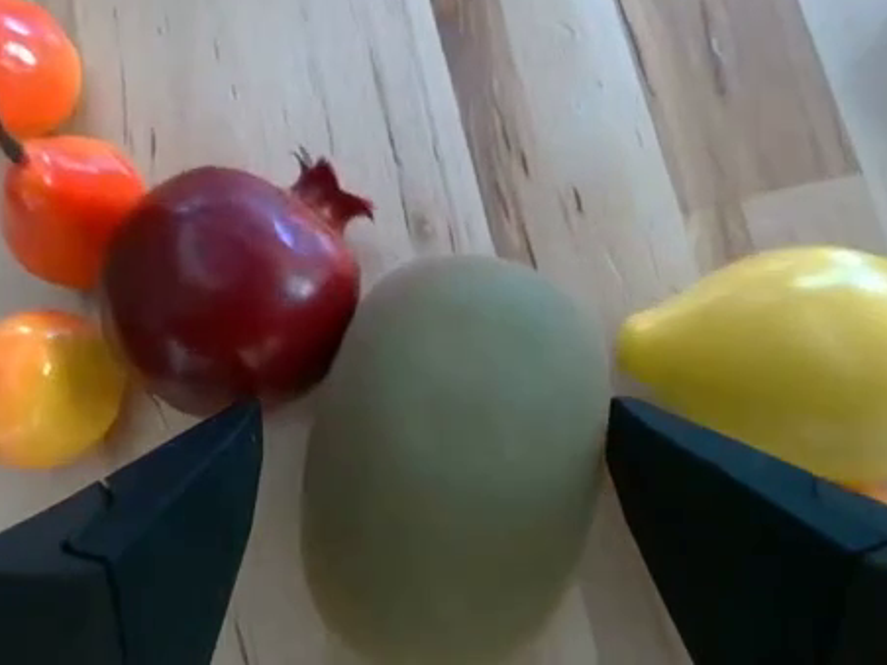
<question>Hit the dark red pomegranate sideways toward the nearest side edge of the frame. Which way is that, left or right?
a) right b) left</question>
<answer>b) left</answer>
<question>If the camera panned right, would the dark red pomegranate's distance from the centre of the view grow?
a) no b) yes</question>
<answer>b) yes</answer>
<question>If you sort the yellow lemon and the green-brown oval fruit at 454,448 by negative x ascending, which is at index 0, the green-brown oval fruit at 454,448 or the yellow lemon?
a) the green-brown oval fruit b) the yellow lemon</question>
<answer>b) the yellow lemon</answer>
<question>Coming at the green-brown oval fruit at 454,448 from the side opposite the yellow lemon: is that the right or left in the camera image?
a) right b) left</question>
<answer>b) left</answer>
